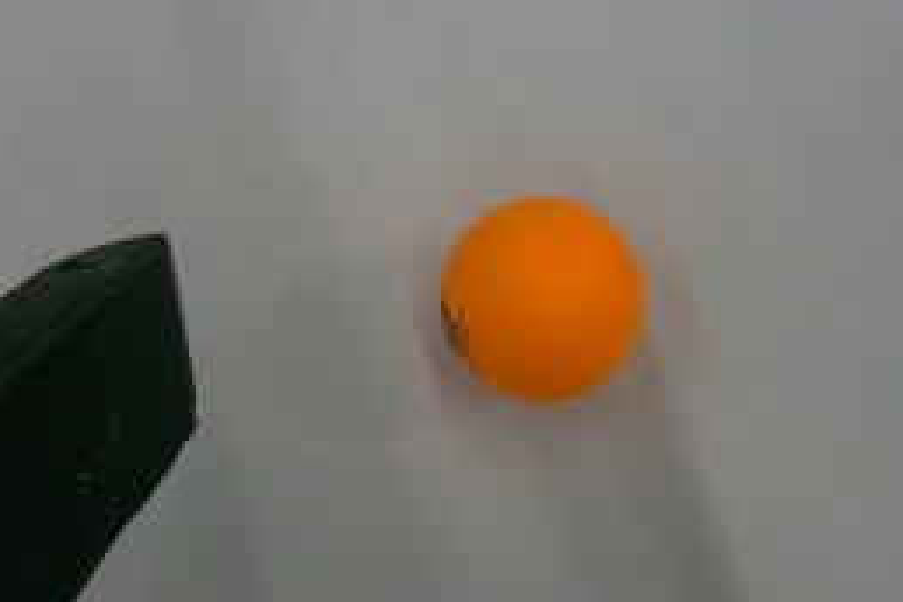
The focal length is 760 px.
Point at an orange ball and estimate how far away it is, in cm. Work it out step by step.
Position in the image: (544, 285)
Edge pixels: (471, 228), (612, 369)
Span in pixels = sqrt((612 - 471)^2 + (369 - 228)^2) = 199 px
True span ≈ 3.8 cm
Distance from the camera = focal length * true span / span in pixels = 760 * 3.8 / 199 = 14.5 cm
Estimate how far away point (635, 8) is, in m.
0.187
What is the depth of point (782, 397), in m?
0.170
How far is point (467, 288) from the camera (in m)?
0.141
